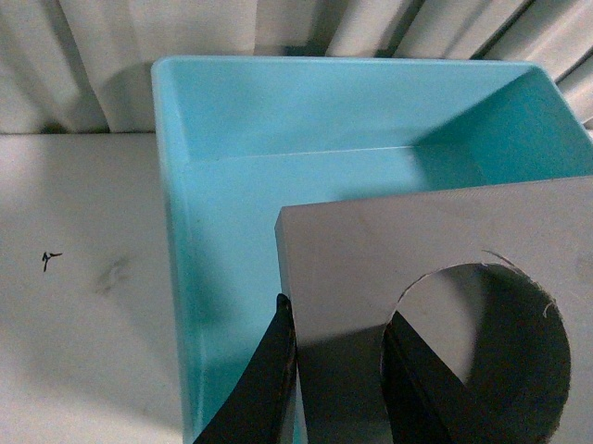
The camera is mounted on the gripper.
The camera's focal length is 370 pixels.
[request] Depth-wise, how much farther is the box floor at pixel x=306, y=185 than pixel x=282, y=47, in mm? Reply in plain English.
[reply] 57 millimetres behind.
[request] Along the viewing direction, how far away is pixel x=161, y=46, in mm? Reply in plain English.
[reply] 228 millimetres, roughly.
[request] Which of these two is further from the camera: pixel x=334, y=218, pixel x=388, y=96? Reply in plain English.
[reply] Pixel x=388, y=96, I'd say.
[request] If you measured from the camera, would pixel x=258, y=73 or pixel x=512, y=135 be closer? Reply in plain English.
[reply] Pixel x=258, y=73 is closer.
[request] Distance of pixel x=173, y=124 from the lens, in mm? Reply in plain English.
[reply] That's 240 millimetres.
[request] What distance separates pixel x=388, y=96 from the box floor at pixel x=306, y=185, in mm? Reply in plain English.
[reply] 99 millimetres
